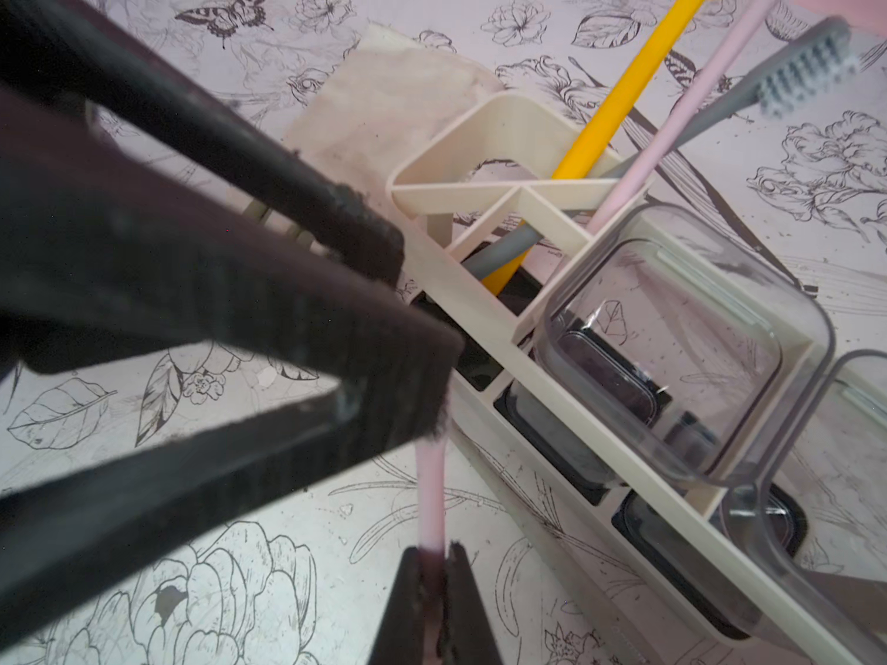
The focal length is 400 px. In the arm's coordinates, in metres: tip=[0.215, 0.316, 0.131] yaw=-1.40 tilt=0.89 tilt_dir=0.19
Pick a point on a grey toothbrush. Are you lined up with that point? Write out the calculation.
Grey toothbrush: at (815, 62)
Spot straight below the gripper: (439, 553)
Offset right in the image ≈ 0.104 m
Offset up in the image ≈ 0.119 m
Image right, in the arm's axes = (cos(yaw), sin(yaw)) = (cos(-1.40), sin(-1.40)) = (0.170, -0.985)
Image up, in the arm's axes = (-sin(yaw), cos(yaw)) = (0.985, 0.170)
Move = offset right * image right + offset up * image up = 0.104 * (0.170, -0.985) + 0.119 * (0.985, 0.170) = (0.135, -0.082) m
Target = tip + move = (0.215, 0.316) + (0.135, -0.082) = (0.350, 0.234) m
Distance to move = sqrt(0.135^2 + (-0.082)^2) = 0.158 m
Lined up (within 0.02 m)? 0.158 >= 0.02, so no
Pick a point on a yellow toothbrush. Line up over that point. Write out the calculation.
Yellow toothbrush: at (600, 130)
Spot straight below the gripper: (439, 553)
Offset right in the image ≈ 0.060 m
Offset up in the image ≈ 0.137 m
Image right, in the arm's axes = (cos(yaw), sin(yaw)) = (cos(-1.40), sin(-1.40)) = (0.170, -0.985)
Image up, in the arm's axes = (-sin(yaw), cos(yaw)) = (0.985, 0.170)
Move = offset right * image right + offset up * image up = 0.060 * (0.170, -0.985) + 0.137 * (0.985, 0.170) = (0.145, -0.036) m
Target = tip + move = (0.215, 0.316) + (0.145, -0.036) = (0.360, 0.280) m
Distance to move = sqrt(0.145^2 + (-0.036)^2) = 0.149 m
Lined up already (within 0.02 m)? 0.149 >= 0.02, so no
